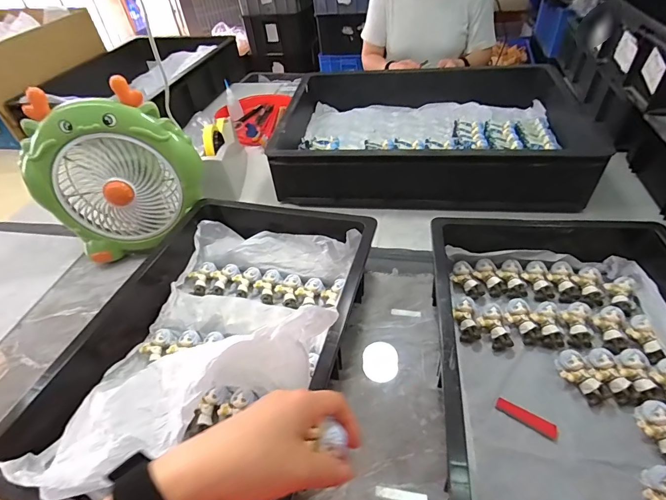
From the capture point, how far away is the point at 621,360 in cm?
42.3

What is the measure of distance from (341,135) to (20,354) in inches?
27.90

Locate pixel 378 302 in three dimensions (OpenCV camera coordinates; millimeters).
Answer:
(69, 80, 558)

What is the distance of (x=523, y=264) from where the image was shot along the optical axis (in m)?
0.55

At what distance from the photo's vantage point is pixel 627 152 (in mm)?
682

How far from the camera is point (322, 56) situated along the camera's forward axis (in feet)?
6.87

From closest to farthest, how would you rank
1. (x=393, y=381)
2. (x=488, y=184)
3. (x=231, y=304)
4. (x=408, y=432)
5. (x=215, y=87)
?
(x=408, y=432)
(x=393, y=381)
(x=231, y=304)
(x=488, y=184)
(x=215, y=87)

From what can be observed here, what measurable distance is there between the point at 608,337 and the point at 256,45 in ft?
7.68

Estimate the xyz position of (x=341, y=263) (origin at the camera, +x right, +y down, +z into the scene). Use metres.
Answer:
(0.013, 0.021, 0.579)

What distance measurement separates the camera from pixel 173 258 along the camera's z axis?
0.61 meters

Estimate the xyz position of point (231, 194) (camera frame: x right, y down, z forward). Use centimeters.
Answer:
(-21.0, -11.3, 76.6)

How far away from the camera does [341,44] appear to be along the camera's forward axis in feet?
6.56

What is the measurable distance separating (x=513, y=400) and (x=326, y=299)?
0.27 m

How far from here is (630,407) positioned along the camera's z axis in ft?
1.30

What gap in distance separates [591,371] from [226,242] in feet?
1.77

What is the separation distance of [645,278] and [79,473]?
67.1 cm

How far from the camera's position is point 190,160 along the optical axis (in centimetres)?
60.0

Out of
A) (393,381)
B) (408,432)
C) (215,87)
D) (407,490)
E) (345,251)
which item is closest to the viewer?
(407,490)

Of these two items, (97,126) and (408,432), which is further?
(97,126)

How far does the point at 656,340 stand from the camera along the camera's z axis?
1.379 ft

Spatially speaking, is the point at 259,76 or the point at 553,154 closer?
the point at 553,154

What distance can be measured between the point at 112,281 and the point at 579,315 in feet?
2.36

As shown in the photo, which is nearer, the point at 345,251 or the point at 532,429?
the point at 532,429
